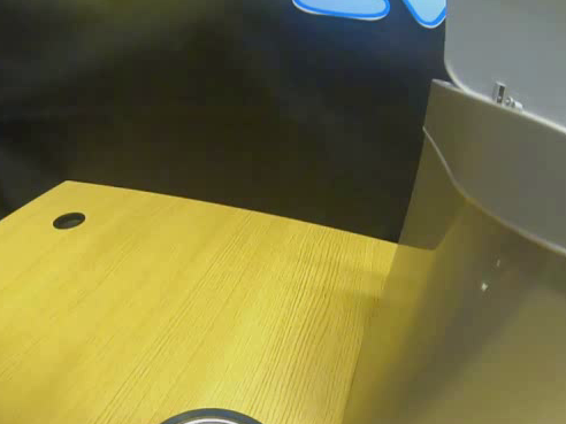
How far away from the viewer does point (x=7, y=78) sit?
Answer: 19.1in
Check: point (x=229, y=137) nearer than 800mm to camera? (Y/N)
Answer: Y
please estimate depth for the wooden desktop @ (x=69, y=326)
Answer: 12.2in
